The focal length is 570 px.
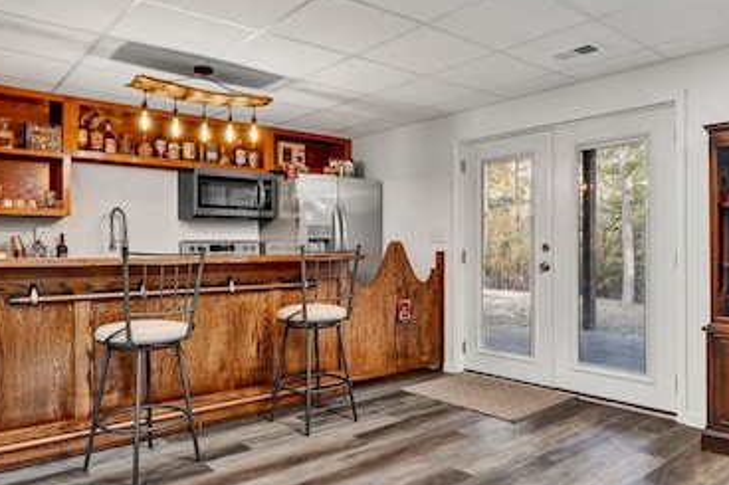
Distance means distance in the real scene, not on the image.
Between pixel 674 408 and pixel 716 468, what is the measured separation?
0.89 m

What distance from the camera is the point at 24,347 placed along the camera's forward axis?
3.23m

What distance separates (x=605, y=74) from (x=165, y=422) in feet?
12.8

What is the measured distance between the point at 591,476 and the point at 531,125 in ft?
9.45

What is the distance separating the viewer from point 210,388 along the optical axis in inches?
152

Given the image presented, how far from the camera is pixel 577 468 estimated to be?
305cm

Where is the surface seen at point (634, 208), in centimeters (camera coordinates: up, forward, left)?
(25, 416, -200)

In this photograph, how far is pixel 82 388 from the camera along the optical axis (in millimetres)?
3391

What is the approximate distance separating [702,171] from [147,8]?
3537mm

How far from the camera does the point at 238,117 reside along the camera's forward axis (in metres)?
5.71

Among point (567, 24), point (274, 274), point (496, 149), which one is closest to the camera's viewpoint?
point (567, 24)

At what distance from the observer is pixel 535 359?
4.82 metres

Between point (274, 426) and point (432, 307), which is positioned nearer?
point (274, 426)

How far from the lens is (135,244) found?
554 cm

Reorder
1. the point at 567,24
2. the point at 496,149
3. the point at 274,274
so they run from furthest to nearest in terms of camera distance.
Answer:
the point at 496,149 → the point at 274,274 → the point at 567,24

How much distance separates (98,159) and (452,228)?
326 cm

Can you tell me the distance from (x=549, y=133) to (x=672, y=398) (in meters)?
2.22

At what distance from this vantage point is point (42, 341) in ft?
10.8

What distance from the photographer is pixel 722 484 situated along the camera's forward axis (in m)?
2.84

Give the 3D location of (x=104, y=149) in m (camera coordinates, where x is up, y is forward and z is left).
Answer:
(0.84, 5.26, 2.34)

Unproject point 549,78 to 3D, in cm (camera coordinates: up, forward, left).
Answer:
(126, 434, -142)

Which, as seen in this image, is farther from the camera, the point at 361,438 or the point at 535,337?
the point at 535,337
